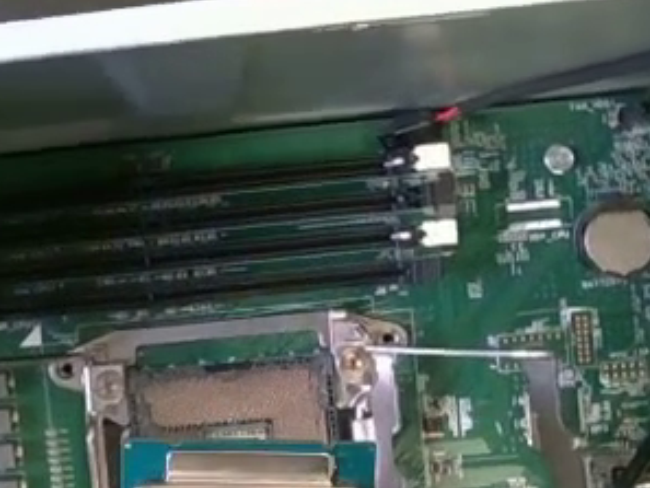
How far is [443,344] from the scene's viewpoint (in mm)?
257

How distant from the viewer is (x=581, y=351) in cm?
26.2

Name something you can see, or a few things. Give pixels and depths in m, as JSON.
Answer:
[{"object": "green board", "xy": [511, 421], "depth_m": 0.259}, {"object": "dark square socket", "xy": [226, 397], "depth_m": 0.242}]

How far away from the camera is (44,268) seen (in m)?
0.241

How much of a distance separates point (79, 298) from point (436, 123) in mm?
111

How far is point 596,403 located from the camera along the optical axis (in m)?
0.263

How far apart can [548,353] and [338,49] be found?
0.131m

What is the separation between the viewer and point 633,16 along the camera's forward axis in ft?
0.565

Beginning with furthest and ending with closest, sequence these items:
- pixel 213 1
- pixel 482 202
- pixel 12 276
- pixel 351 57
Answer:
1. pixel 482 202
2. pixel 12 276
3. pixel 351 57
4. pixel 213 1

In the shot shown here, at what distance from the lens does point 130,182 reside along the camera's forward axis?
24.4 cm

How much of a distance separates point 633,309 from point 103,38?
207 mm

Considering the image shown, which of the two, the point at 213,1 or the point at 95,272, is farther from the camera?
the point at 95,272

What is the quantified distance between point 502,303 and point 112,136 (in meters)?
0.122

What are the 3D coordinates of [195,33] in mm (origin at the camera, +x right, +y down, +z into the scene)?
(-15, -24, 98)

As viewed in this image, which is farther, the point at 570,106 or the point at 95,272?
the point at 570,106

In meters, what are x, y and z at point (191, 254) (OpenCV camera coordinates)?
(-0.038, 0.003, 0.244)

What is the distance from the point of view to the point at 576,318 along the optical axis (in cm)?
26.2

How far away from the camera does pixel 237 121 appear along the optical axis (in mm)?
240
